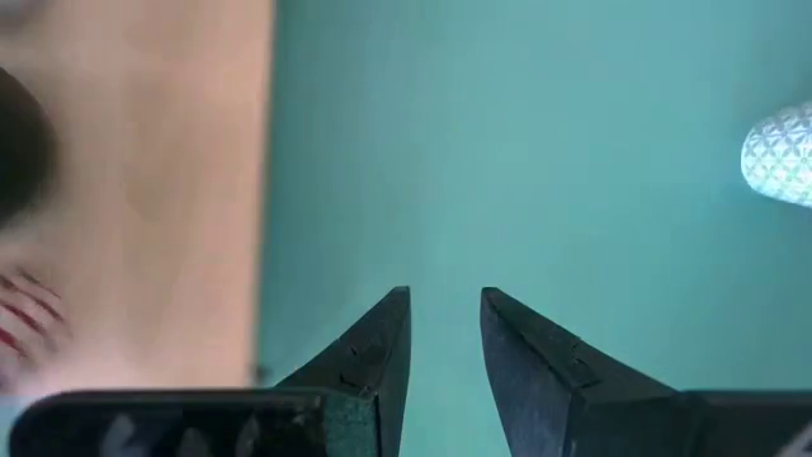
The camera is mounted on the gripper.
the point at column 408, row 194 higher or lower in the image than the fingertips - higher
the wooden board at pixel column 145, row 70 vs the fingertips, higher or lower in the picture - higher
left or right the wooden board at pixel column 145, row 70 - left
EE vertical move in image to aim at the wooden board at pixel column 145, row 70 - up
